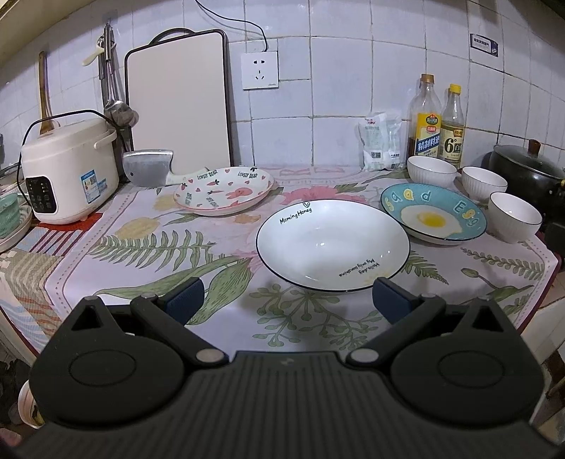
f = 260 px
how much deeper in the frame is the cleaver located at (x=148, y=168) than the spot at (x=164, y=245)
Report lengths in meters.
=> around 0.205 metres
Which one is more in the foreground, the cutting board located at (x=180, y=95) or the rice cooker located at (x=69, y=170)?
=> the rice cooker
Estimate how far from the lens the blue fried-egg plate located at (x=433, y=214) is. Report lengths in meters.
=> around 0.427 metres
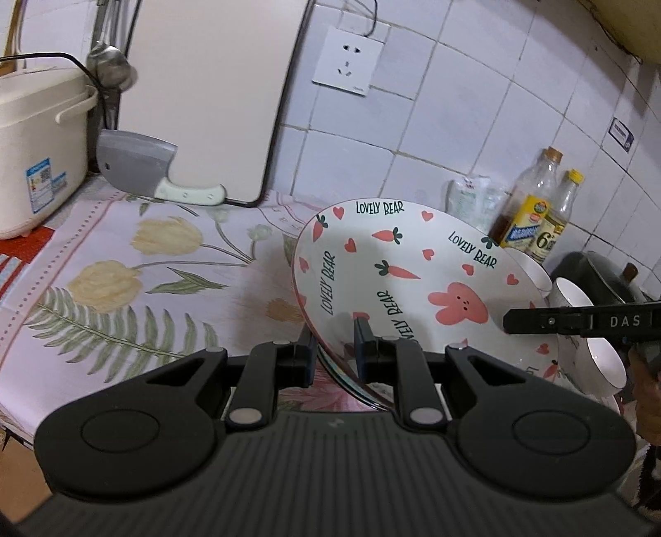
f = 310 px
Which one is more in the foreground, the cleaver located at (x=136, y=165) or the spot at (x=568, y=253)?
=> the cleaver located at (x=136, y=165)
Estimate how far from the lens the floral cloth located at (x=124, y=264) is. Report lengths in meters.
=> around 0.308 metres
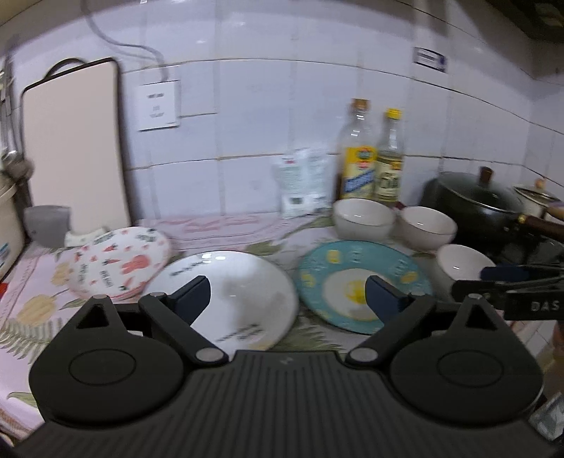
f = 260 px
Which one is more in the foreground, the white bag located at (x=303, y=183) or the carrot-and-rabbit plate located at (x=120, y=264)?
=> the carrot-and-rabbit plate
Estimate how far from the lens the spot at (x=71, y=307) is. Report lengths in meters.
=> around 0.298 metres
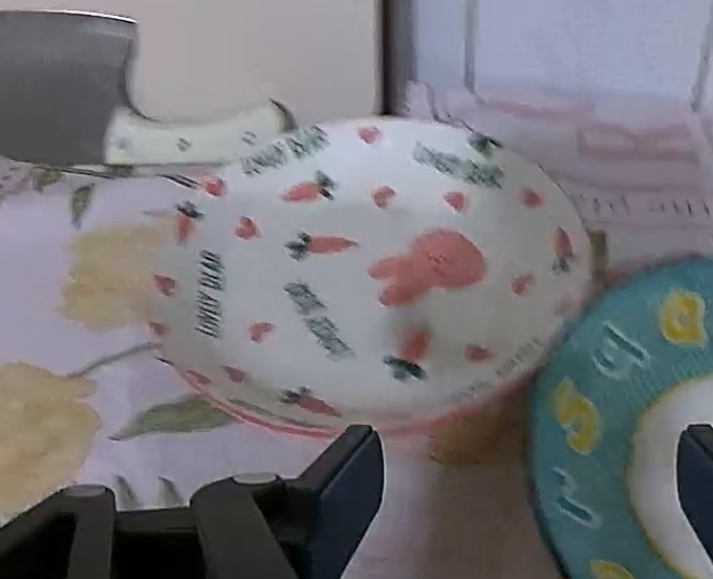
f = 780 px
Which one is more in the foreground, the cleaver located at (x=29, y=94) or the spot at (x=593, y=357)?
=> the spot at (x=593, y=357)
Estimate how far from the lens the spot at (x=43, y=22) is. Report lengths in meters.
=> around 0.434 metres
